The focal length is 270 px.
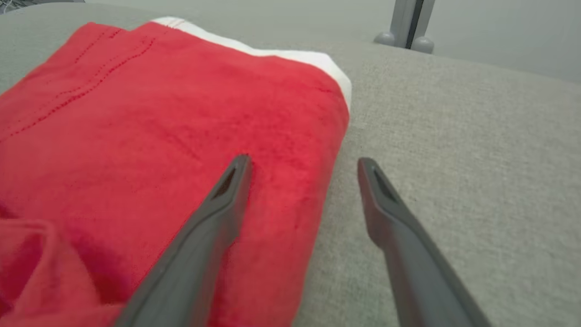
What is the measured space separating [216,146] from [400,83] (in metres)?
0.16

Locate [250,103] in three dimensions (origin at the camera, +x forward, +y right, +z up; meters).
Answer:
(0.119, -0.017, 0.026)

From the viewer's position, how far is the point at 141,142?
0.12 meters

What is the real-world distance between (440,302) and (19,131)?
172 mm

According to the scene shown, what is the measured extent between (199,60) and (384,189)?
0.10m

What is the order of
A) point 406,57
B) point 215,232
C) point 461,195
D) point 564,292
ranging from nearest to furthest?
point 215,232 → point 564,292 → point 461,195 → point 406,57

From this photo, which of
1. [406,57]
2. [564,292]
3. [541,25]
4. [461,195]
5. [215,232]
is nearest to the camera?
[215,232]

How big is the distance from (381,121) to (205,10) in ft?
2.21

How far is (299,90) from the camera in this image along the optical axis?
0.385 feet

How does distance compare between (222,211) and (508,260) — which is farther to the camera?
(508,260)

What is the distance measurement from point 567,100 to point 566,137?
0.06m

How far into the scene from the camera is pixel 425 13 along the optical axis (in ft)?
1.48

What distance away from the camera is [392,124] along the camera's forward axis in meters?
0.17

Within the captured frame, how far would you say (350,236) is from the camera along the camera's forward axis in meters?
0.12

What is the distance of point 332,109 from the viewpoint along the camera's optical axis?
0.385ft

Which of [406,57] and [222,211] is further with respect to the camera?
[406,57]

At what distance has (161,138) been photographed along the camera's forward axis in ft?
0.38

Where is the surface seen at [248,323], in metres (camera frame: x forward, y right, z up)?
(0.083, -0.012, -0.047)

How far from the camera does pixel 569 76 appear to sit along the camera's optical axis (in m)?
0.41

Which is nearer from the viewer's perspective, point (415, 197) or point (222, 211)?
point (222, 211)

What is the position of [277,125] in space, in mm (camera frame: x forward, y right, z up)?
(115, -5, 16)

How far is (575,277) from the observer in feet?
0.34

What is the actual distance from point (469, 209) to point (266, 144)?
10.3cm
